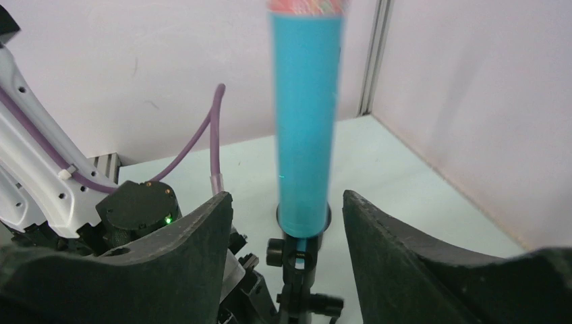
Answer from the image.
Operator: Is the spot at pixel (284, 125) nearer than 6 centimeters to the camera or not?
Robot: No.
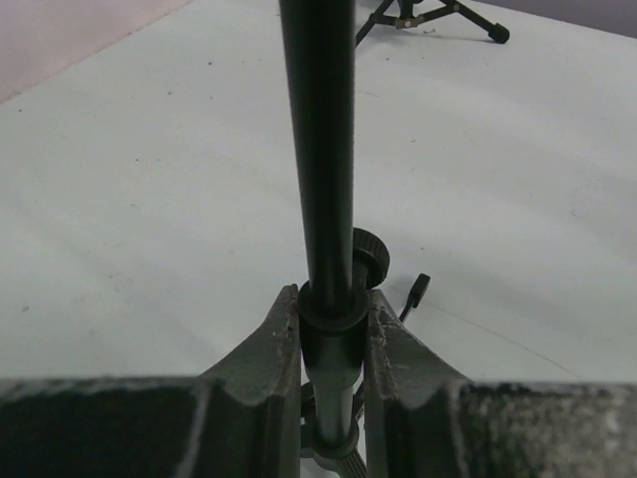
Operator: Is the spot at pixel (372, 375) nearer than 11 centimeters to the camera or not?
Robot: Yes.
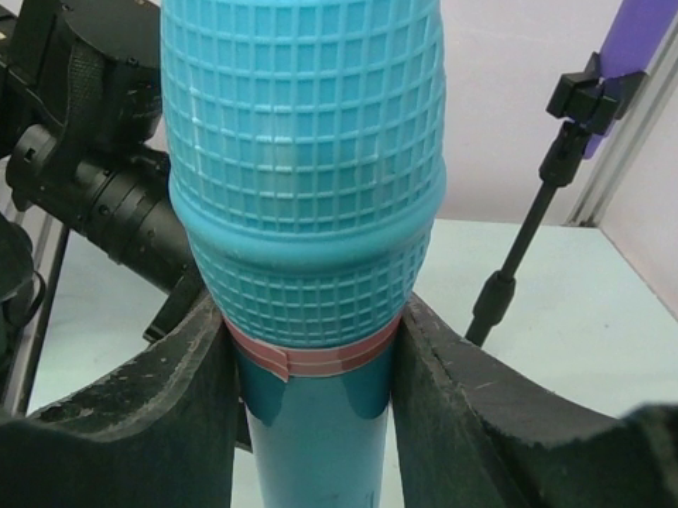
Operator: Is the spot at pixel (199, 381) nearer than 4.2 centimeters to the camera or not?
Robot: No.
